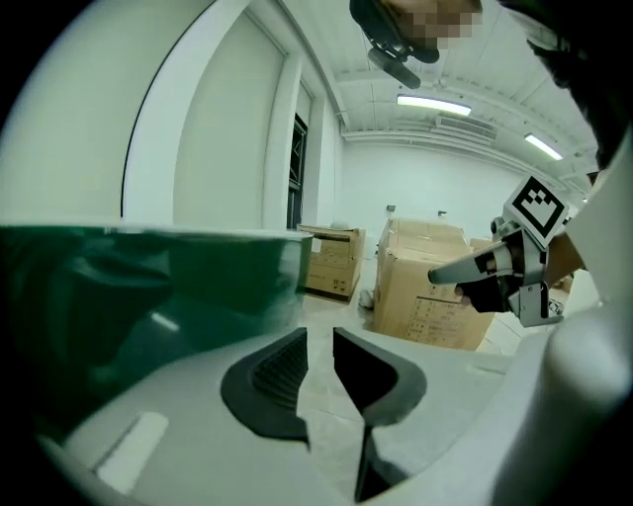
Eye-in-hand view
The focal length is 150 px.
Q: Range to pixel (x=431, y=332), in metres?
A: 0.528m
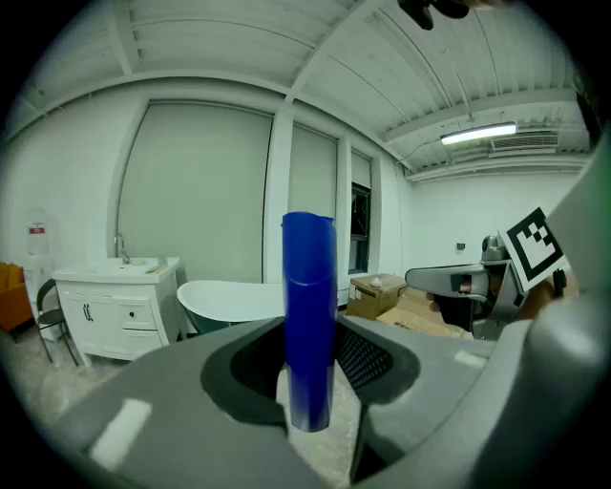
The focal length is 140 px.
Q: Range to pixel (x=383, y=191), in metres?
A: 2.194m
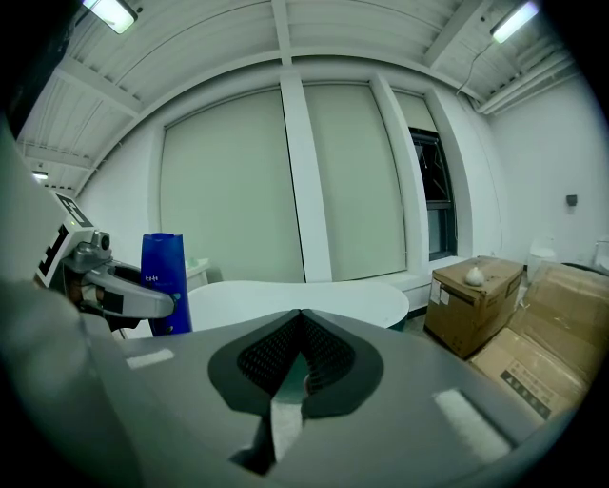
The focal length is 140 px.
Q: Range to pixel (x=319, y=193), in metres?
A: 1.039m
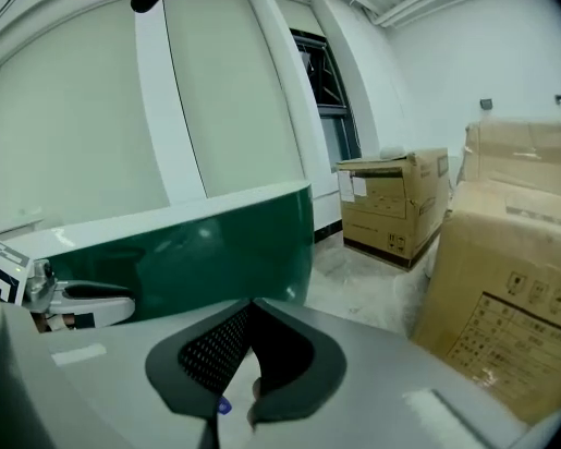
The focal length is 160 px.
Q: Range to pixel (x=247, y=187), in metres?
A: 1.092m
